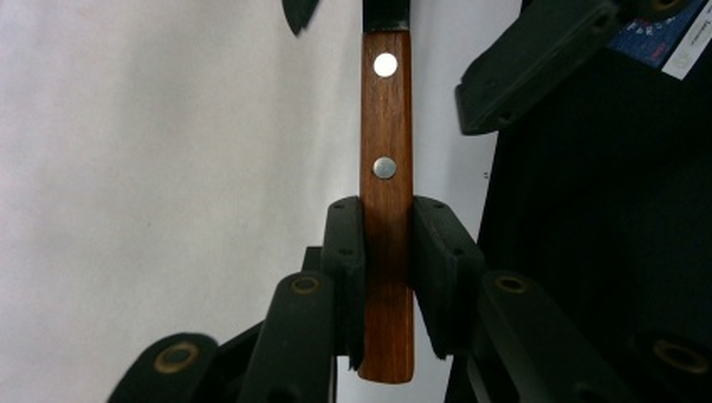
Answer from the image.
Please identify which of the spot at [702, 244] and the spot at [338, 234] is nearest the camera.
the spot at [338, 234]
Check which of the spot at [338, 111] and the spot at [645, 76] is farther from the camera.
the spot at [645, 76]
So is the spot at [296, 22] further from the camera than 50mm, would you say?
yes
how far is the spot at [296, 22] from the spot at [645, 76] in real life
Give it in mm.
215mm
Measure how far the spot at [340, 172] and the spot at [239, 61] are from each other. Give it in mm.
65mm
